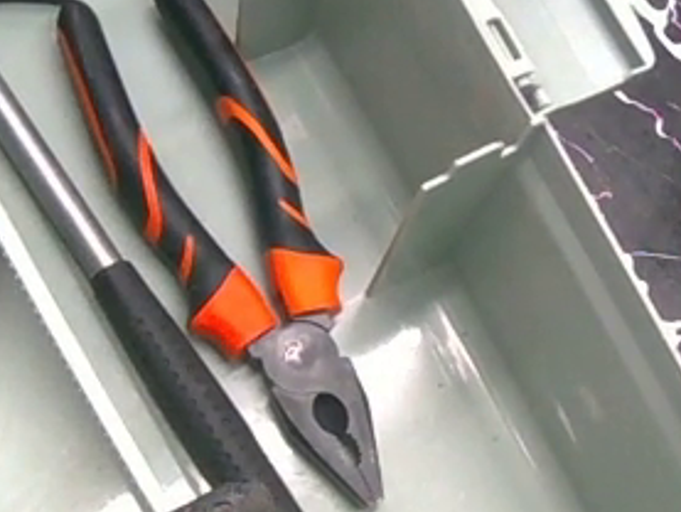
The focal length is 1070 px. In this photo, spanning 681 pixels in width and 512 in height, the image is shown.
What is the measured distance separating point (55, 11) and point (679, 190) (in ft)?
0.794

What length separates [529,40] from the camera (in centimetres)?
33.4

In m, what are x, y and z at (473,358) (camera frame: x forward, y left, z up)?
(0.391, -0.049, -0.037)

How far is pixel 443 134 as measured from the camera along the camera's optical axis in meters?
0.357

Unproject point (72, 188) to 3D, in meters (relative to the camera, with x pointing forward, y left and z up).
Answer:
(0.385, 0.085, 0.021)

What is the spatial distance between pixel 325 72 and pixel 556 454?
16.6 cm

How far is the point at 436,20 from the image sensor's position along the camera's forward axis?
1.097 ft

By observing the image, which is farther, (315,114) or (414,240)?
(315,114)

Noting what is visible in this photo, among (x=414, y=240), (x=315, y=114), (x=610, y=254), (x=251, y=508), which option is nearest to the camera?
(x=251, y=508)

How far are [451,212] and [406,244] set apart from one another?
2.1 centimetres

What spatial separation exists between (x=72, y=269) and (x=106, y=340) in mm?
26

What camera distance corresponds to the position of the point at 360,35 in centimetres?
38.6

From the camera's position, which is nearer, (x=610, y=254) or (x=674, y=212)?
(x=610, y=254)

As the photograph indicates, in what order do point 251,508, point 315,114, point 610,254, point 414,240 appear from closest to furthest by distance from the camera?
point 251,508, point 610,254, point 414,240, point 315,114

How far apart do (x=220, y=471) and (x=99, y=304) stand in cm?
6.8

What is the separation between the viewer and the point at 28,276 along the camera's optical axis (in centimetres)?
22.0

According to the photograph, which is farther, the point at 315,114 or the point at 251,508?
the point at 315,114

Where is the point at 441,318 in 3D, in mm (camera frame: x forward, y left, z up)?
(396, -38, -23)

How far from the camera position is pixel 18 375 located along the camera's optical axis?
249 millimetres

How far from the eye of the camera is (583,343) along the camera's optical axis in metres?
0.324

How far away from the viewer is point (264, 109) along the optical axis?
393 millimetres

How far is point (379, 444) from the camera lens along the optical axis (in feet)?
1.239

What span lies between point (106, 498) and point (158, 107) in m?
0.197
